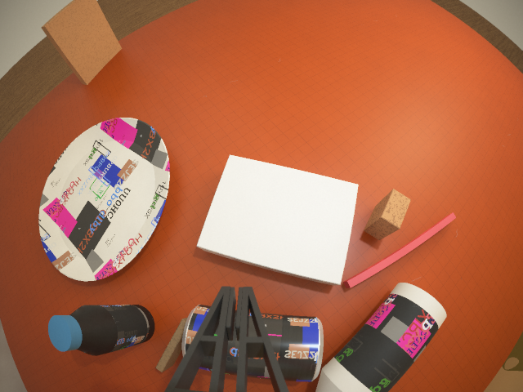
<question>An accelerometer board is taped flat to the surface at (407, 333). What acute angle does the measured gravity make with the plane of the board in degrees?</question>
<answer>76</answer>
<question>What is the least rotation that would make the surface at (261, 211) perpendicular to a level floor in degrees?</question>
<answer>90</answer>
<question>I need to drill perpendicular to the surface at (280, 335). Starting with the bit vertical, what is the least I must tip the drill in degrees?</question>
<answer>32</answer>
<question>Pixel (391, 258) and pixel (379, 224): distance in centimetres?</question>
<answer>4.6</answer>
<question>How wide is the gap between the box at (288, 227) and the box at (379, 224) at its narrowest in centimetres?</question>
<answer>2.2</answer>
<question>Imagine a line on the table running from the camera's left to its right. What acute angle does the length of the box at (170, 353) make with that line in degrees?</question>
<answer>62</answer>
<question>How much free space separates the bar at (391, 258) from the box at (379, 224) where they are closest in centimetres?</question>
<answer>2.2</answer>
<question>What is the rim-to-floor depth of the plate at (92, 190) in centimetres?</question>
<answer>1.9</answer>
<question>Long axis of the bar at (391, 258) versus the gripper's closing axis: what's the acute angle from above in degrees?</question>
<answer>23</answer>
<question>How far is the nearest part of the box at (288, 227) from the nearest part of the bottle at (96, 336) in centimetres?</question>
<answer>10.3</answer>
